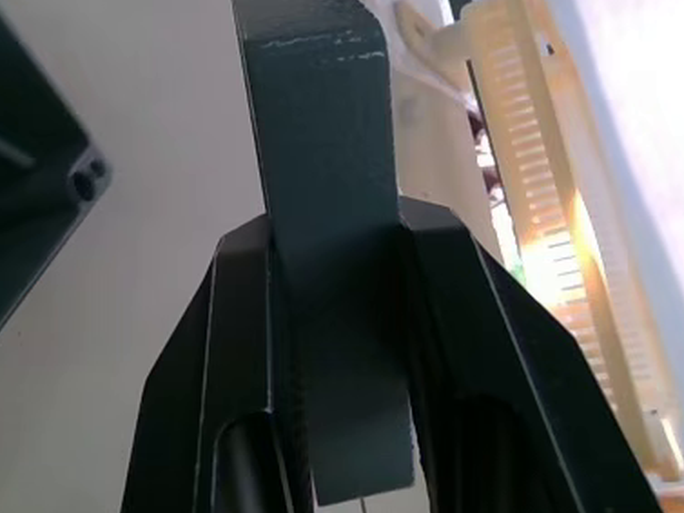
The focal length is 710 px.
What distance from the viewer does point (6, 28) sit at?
14.4cm

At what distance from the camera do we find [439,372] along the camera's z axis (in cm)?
6.9

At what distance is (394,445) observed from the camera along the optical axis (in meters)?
0.10

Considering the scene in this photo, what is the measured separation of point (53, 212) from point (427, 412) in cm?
12.0

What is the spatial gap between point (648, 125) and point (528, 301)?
90.6 cm

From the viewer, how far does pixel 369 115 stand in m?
0.08

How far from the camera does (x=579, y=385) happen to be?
0.227 feet

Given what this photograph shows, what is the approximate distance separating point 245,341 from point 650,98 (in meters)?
0.93

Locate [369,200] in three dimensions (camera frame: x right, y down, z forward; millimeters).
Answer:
(3, -7, 83)

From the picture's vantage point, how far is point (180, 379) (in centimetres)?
7.0

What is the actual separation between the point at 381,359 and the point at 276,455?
0.03 m

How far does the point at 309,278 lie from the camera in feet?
0.28

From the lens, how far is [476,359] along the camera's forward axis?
6.8 cm

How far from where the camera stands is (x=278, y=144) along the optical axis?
80 millimetres

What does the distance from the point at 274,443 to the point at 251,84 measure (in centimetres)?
3.8

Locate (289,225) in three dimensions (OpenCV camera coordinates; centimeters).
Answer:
(-0.6, -0.4, 8.3)

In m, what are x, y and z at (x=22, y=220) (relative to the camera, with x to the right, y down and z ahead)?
(-0.077, -0.008, 0.162)

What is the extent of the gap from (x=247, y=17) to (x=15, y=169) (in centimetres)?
10.5
